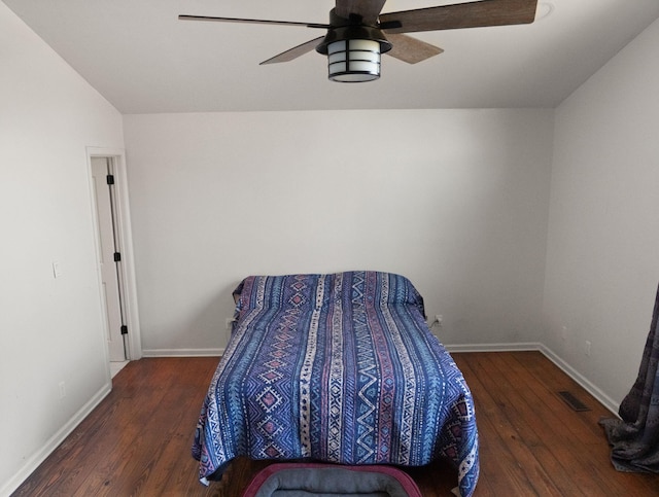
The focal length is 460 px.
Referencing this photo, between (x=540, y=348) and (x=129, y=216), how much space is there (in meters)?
3.84

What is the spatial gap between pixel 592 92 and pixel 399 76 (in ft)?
4.67

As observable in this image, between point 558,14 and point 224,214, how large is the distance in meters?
2.79

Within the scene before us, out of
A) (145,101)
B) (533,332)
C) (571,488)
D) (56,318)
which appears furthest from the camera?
(533,332)

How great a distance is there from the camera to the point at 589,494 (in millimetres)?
2428

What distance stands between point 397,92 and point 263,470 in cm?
279

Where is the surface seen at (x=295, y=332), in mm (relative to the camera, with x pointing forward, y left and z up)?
(3158, 237, -580)

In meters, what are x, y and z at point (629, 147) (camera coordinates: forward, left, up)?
(2.99, -1.95, 0.66)

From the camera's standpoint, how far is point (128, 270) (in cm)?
396

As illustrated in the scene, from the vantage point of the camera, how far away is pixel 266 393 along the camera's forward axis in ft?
8.02

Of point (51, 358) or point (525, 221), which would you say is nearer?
point (51, 358)

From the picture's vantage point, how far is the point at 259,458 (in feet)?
8.11

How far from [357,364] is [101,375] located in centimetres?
210

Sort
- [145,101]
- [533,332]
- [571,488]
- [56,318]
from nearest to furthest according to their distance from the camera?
[571,488] → [56,318] → [145,101] → [533,332]

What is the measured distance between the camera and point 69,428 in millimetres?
3031

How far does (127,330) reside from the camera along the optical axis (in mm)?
4086

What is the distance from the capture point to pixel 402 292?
3.81 meters

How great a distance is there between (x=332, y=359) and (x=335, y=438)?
44cm

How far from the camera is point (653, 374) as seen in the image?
250cm

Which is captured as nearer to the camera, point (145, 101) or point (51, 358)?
point (51, 358)

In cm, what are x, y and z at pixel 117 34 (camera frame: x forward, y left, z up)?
(275, 127, 128)

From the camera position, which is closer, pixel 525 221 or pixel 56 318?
pixel 56 318

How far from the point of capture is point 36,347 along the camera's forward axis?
2719 mm
